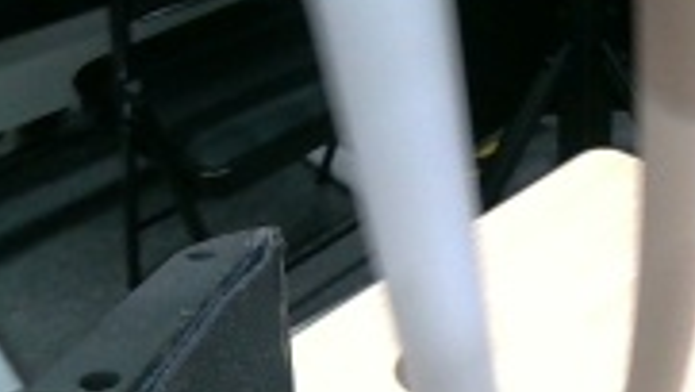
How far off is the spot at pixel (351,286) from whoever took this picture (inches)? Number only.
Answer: 60.4
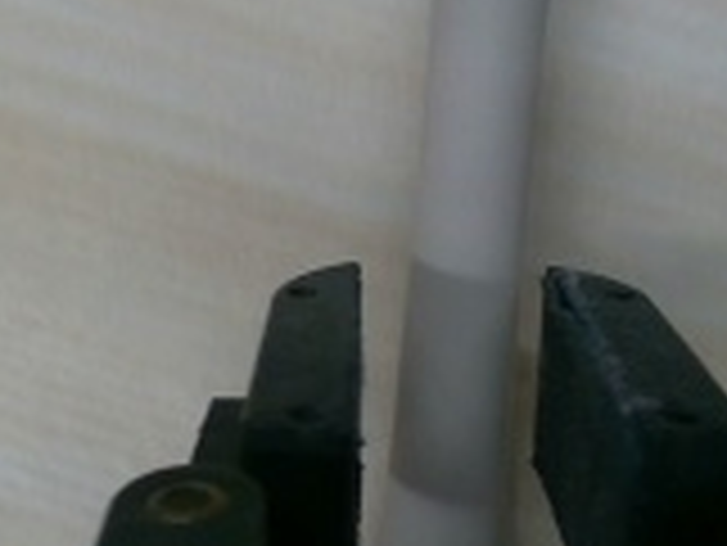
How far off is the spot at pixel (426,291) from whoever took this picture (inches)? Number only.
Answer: 3.8
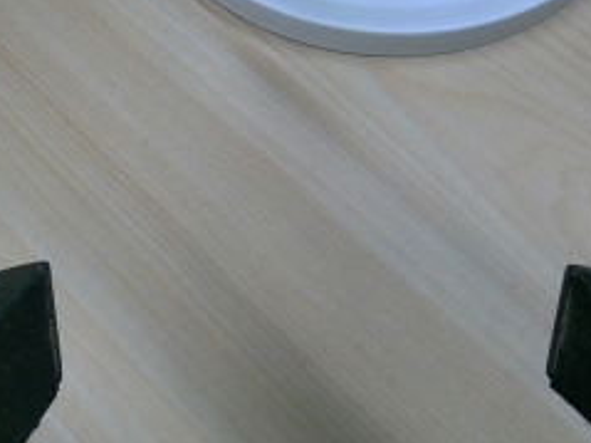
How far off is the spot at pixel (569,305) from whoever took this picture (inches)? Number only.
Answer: 3.6
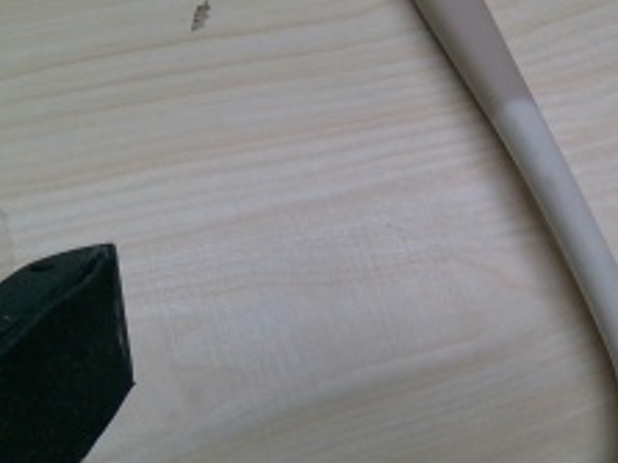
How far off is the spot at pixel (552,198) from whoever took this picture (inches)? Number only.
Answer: 7.2
